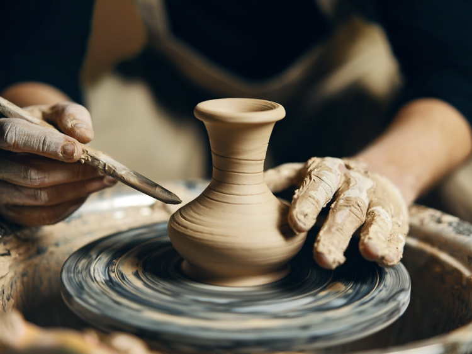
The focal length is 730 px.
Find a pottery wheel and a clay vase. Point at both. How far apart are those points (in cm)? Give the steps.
Pottery wheel: at (228, 314), depth ≈ 50.1 cm
Clay vase: at (236, 203), depth ≈ 54.6 cm
Gap across the image ≈ 7.5 cm
Depth gap = 54.6 − 50.1 = 4.5 cm
Straight-line distance = √(gap across the image² + depth gap²) = √(7.5² + 4.5²) = 8.7 cm
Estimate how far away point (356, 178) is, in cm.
60.2
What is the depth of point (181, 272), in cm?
57.5
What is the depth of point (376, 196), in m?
0.59
